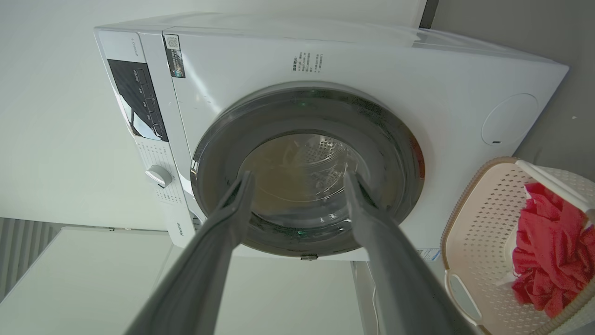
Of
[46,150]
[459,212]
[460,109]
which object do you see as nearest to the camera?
[460,109]

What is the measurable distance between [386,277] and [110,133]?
1499 mm

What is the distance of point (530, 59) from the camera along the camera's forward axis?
384mm

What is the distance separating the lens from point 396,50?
1.213ft

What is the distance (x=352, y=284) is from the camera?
1418 mm

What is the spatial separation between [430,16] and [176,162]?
3.272 ft

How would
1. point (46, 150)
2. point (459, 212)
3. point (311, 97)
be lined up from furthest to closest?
1. point (46, 150)
2. point (459, 212)
3. point (311, 97)

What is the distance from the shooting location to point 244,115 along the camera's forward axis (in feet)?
1.246

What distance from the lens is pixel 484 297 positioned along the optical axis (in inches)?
18.22

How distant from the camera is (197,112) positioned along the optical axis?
0.435 meters

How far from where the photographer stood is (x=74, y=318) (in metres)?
0.960

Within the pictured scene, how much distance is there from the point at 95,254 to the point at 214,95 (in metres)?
1.409

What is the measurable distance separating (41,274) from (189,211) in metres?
1.223

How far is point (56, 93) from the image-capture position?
1052 millimetres

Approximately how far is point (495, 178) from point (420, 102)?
22.0 centimetres

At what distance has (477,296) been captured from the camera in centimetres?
46.6

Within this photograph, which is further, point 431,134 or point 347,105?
point 431,134

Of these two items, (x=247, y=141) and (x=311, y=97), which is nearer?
(x=311, y=97)

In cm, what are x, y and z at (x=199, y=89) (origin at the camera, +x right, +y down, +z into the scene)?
(-17.0, -13.6, 40.8)

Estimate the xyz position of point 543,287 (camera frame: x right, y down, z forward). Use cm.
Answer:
(46.8, 22.9, 40.1)

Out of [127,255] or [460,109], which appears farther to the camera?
[127,255]

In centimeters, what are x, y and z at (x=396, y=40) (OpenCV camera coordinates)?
(18.6, -23.1, 41.6)

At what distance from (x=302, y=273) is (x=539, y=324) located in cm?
118.9
